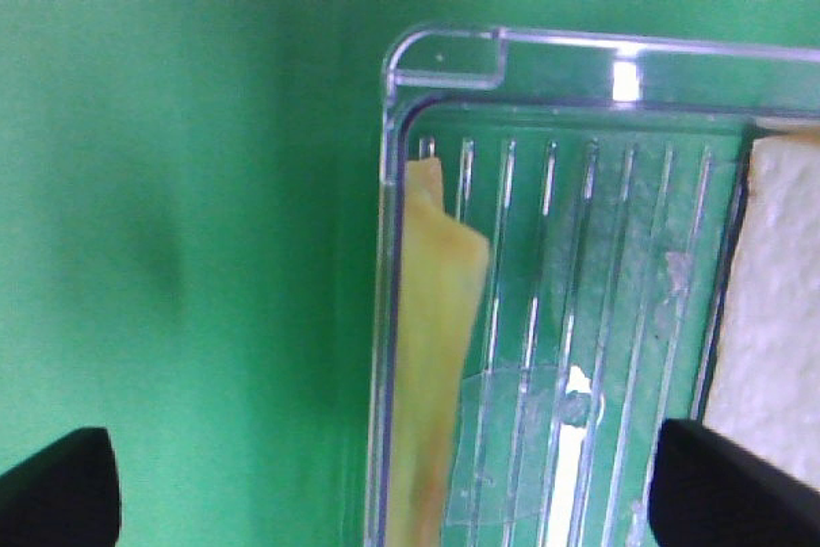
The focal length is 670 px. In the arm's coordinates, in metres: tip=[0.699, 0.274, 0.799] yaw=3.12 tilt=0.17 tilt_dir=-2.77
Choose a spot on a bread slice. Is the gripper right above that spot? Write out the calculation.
Bread slice: pixel (763, 396)
Spot straight below the gripper: (342, 342)
Gap right in the picture: about 0.108 m
Gap up in the picture: about -0.010 m
Picture right, in the arm's axes = (cos(yaw), sin(yaw)) = (cos(3.12), sin(3.12)) = (-1.000, 0.022)
Picture up, in the arm's axes = (-sin(yaw), cos(yaw)) = (-0.022, -1.000)
Move = gap right * picture right + gap up * picture up = 0.108 * (-1.000, 0.022) + (-0.010) * (-0.022, -1.000) = (-0.108, 0.012) m
Goal = tip + move = (0.699, 0.274) + (-0.108, 0.012) = (0.591, 0.286) m
Distance to move = sqrt((-0.108)^2 + 0.012^2) = 0.109 m
Lined up (within 0.02 m)? 0.109 >= 0.02, so no
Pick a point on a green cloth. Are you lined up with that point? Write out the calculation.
Green cloth: pixel (165, 161)
Spot straight below the gripper: (342, 342)
Gap right in the picture: about -0.043 m
Gap up in the picture: about 0.048 m
Picture right, in the arm's axes = (cos(yaw), sin(yaw)) = (cos(3.12), sin(3.12)) = (-1.000, 0.022)
Picture up, in the arm's axes = (-sin(yaw), cos(yaw)) = (-0.022, -1.000)
Move = gap right * picture right + gap up * picture up = -0.043 * (-1.000, 0.022) + 0.048 * (-0.022, -1.000) = (0.042, -0.049) m
Goal = tip + move = (0.699, 0.274) + (0.042, -0.049) = (0.741, 0.225) m
Distance to move = sqrt(0.042^2 + (-0.049)^2) = 0.065 m
Lined up (within 0.02 m)? 0.065 >= 0.02, so no
